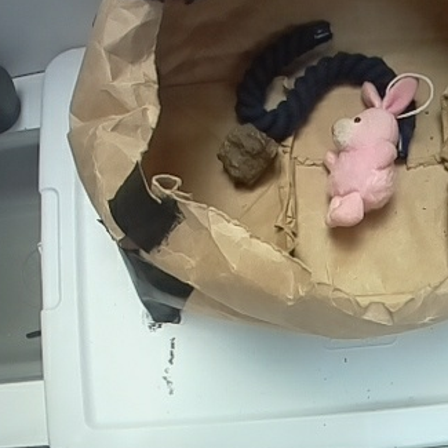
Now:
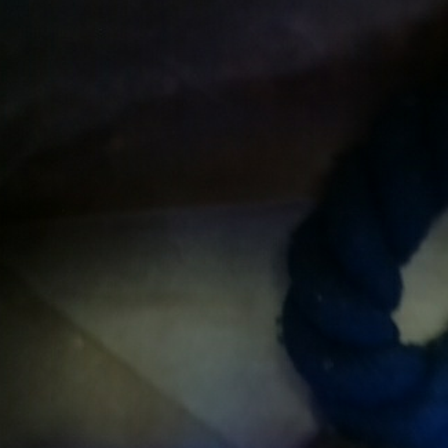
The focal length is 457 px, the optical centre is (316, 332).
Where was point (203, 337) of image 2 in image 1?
[215, 114]
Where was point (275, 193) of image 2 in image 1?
[235, 81]
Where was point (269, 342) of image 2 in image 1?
[232, 115]
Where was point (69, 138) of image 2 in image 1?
[188, 66]
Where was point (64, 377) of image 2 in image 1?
[181, 123]
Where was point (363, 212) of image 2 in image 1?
[251, 78]
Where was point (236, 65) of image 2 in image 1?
[226, 50]
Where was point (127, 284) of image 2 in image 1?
[198, 102]
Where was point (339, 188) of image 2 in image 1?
[246, 74]
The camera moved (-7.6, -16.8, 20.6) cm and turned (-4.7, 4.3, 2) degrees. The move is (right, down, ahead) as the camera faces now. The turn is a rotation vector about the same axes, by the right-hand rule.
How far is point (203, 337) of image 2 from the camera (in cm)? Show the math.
Match in image 1: (215, 114)
Lens distortion: too large to triangulate
Depth by eye ≈ 7.6 cm
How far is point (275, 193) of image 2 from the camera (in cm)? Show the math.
Match in image 1: (235, 81)
Lens distortion: too large to triangulate
Depth by eye ≈ 7.5 cm
